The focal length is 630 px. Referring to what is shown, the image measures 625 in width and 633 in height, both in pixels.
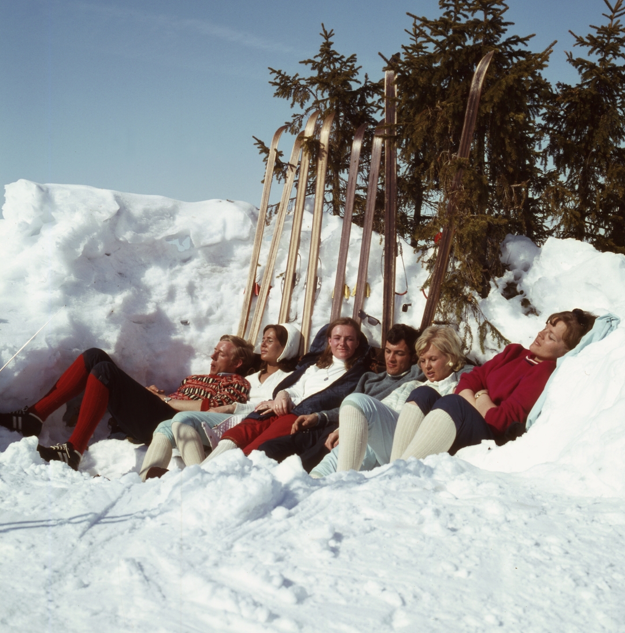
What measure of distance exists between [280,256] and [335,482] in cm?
340

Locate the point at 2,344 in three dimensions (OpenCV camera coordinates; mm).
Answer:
(-1935, 177, 3983)

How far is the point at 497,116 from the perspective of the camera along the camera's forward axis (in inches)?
168

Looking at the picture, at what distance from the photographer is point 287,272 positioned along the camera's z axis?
4975 mm

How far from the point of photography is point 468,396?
3104mm

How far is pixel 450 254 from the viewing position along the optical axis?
437 cm

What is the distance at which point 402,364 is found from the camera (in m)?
3.58

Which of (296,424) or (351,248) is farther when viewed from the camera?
(351,248)

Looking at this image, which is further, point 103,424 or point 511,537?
point 103,424

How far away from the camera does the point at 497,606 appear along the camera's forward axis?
1.48 m

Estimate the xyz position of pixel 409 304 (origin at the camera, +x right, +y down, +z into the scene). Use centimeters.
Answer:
(73, -9, 471)

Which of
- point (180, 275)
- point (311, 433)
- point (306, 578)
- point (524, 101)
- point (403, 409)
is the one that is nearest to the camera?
point (306, 578)

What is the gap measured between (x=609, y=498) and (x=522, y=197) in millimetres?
3000

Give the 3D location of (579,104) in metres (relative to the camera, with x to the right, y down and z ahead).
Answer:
(1.88, -1.49, 4.41)

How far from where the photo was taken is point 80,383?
3942mm

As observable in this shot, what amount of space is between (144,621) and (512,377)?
2.19 metres

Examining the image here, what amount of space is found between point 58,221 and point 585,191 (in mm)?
3845

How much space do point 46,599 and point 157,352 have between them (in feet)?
10.6

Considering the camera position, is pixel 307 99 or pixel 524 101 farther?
pixel 307 99

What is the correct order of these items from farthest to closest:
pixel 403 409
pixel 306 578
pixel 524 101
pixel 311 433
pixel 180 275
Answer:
pixel 180 275 > pixel 524 101 > pixel 311 433 > pixel 403 409 > pixel 306 578

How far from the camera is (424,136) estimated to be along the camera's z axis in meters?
4.51

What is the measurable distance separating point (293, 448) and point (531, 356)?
1.30 metres

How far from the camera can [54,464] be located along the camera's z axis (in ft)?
8.81
